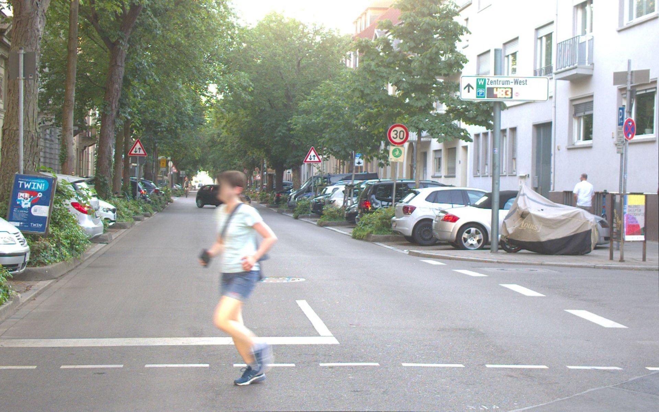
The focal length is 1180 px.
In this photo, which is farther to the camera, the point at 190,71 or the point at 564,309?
the point at 190,71

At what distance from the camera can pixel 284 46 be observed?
63447 millimetres

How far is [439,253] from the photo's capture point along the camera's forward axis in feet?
78.8

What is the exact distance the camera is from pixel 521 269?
795 inches

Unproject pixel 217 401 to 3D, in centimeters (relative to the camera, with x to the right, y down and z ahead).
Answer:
(-75, 135, 800)

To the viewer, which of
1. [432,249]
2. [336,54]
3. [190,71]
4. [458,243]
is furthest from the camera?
[336,54]

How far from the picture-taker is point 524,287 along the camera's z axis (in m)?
16.1

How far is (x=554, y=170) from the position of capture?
39.4 meters

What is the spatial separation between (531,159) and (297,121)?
987 inches

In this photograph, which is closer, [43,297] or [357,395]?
[357,395]

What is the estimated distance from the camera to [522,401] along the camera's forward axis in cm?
816

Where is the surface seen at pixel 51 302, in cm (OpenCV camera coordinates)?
(-326, 119, 1389)

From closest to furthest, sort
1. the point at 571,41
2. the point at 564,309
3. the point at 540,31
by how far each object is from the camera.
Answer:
the point at 564,309 → the point at 571,41 → the point at 540,31

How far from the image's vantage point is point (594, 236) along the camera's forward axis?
23443 millimetres

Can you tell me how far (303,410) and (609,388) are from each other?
98.9 inches

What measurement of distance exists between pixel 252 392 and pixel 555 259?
14951 millimetres

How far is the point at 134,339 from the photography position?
10815 millimetres

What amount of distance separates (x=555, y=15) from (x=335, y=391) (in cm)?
3230

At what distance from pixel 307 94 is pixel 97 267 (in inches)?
1856

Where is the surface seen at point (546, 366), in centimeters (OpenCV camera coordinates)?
(180, 134, 966)

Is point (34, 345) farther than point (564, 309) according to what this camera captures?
No

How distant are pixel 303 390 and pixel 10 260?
716cm

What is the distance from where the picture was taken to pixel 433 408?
7.85 m
